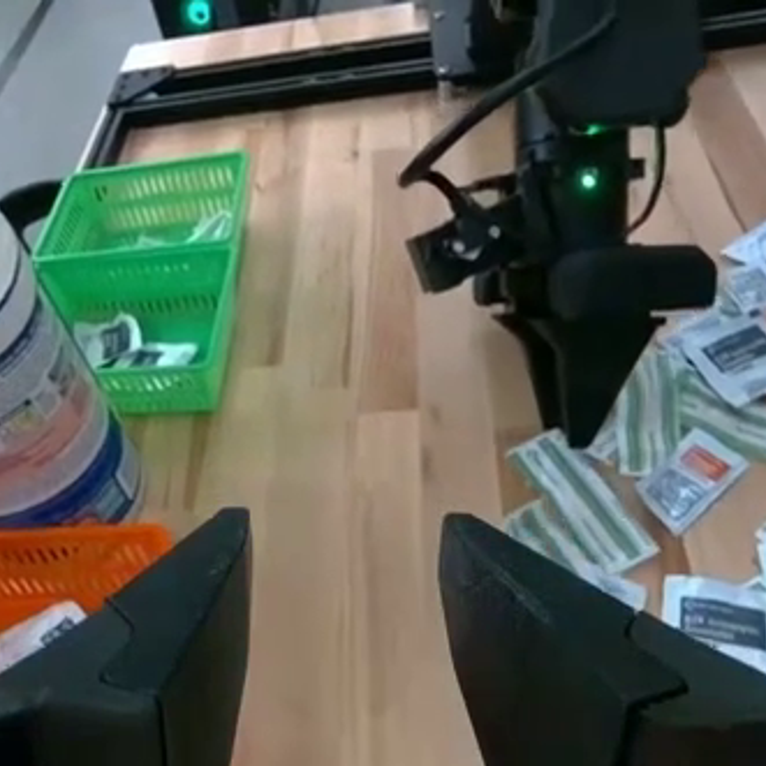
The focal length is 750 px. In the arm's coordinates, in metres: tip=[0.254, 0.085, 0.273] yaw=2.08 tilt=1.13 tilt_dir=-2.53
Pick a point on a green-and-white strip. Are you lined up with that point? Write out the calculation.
Green-and-white strip: pixel (619, 544)
Going straight down, the gripper lands: below the picture
Error right in the picture ≈ 0.104 m
Error up in the picture ≈ 0.165 m
Picture right, in the arm's axes = (cos(yaw), sin(yaw)) = (cos(2.08), sin(2.08)) = (-0.487, 0.873)
Picture up, in the arm's axes = (-sin(yaw), cos(yaw)) = (-0.873, -0.487)
Move = error right × picture right + error up × picture up = 0.104 × (-0.487, 0.873) + 0.165 × (-0.873, -0.487) = (-0.195, 0.010) m
Target = tip + move = (0.254, 0.085) + (-0.195, 0.010) = (0.059, 0.095) m
Distance to move = √((-0.195)² + 0.010²) = 0.195 m
Lined up (within 0.02 m)? 0.195 ≥ 0.02, so no
